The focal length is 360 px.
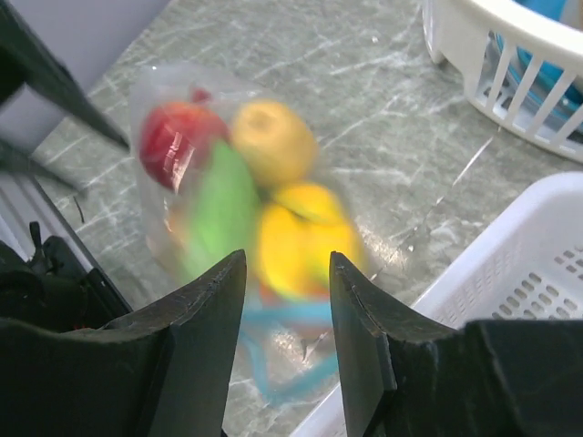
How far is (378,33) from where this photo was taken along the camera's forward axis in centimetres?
43.0

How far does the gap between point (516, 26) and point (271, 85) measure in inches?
11.46

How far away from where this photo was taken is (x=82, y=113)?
0.179 meters

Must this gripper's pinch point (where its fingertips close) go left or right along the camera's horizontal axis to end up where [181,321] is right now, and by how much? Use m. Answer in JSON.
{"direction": "left", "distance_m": 0.020}

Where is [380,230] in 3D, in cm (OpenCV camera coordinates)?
(8.2, 1.4, 36.1)

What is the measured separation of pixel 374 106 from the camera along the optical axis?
1.320ft

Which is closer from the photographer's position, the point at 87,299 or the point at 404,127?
the point at 404,127

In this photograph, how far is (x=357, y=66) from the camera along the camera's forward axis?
1.393 feet

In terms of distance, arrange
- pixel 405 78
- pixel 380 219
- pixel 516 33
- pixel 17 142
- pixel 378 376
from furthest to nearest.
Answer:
pixel 17 142 > pixel 405 78 > pixel 380 219 > pixel 516 33 > pixel 378 376

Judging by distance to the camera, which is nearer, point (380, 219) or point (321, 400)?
point (321, 400)

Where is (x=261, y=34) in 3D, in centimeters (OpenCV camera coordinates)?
(-4.9, -24.6, 48.0)

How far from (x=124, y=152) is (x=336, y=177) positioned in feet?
0.982

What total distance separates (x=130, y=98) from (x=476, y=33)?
0.447m

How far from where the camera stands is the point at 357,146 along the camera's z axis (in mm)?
395

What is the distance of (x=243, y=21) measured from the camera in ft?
1.629

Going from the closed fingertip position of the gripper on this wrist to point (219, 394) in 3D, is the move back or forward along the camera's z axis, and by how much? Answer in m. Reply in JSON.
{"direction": "back", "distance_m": 0.044}

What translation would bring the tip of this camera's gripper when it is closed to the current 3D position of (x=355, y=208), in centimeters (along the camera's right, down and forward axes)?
(6.5, -2.7, 22.6)

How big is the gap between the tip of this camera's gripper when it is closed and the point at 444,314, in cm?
15.8

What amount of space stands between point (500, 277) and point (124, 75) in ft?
1.819

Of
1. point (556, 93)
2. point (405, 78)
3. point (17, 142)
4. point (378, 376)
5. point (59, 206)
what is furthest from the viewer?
point (17, 142)

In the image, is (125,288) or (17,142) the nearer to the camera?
(125,288)

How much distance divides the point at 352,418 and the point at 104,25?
2.077 ft

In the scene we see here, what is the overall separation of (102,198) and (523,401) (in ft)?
1.732

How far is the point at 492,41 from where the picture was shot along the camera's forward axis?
268 millimetres

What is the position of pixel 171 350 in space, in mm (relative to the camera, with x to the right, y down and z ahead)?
(-24, 25, 67)

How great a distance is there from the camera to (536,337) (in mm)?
33

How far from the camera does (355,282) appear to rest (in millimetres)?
106
